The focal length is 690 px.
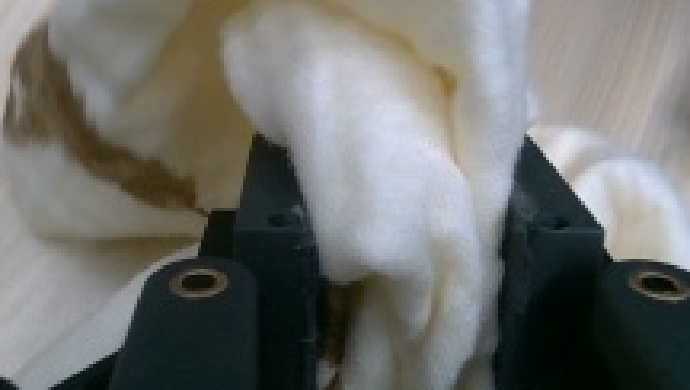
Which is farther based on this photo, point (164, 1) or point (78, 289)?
point (78, 289)

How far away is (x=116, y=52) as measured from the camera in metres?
0.10

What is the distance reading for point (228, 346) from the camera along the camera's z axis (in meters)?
0.06

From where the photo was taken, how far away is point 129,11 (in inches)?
3.76

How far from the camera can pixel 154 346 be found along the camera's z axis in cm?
6.3

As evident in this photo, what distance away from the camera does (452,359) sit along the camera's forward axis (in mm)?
83

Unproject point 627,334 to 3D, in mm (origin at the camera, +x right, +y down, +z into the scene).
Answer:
(27, 13, 67)

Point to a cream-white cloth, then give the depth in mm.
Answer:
[368, 49], 86 mm

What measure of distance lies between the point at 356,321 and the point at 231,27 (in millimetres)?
42

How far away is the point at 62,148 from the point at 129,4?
48 millimetres

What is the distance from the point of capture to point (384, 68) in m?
0.09

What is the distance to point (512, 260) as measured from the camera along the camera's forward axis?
3.24 inches

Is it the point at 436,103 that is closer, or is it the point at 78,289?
the point at 436,103

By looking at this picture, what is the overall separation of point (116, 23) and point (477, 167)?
0.06m

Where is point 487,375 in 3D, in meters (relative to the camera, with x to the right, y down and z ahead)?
(0.017, 0.022, 0.086)

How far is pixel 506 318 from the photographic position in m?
0.08

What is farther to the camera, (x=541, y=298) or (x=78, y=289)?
(x=78, y=289)
